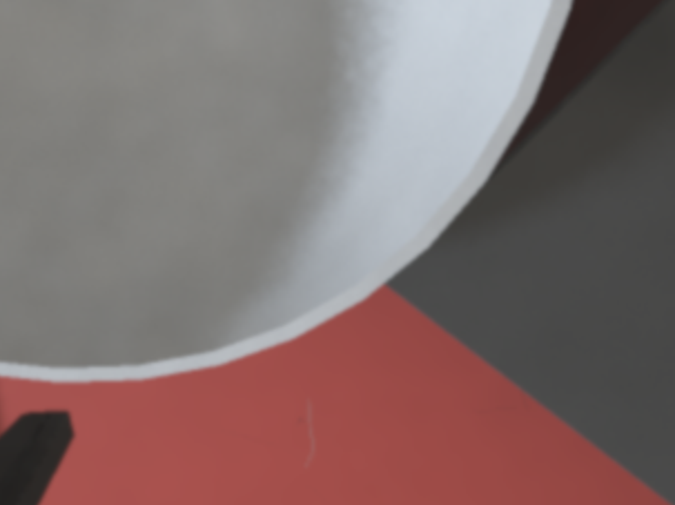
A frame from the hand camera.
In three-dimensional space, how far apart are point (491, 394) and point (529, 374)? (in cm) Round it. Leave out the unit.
6
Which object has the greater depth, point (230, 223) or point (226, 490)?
point (226, 490)
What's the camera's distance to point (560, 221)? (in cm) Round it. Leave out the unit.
17
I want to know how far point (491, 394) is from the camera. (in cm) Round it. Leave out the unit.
25
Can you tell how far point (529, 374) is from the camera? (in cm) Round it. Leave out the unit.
19
